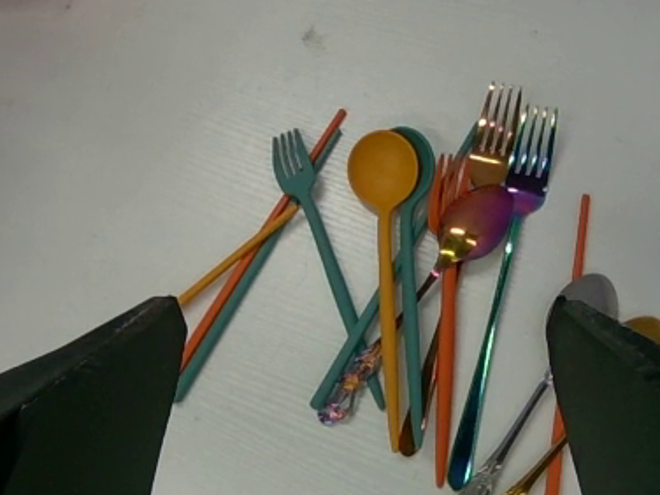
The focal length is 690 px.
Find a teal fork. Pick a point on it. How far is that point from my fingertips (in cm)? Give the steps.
Where the fingertips would meet: pixel (361, 313), depth ≈ 14.9 cm
Teal fork: pixel (529, 174), depth ≈ 39.0 cm
Forward = object depth - fingertip depth = 39.0 - 14.9 = 24.1 cm
Right of the fingertips ≈ 9.5 cm
Down from the fingertips ≈ -4.4 cm
Total distance = sqrt(forward^2 + right^2 + down^2) = sqrt(24.1^2 + 9.5^2 + (-4.4)^2) = 26.3 cm
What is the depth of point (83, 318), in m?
0.425
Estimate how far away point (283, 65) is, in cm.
44.9
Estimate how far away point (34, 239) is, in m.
0.449
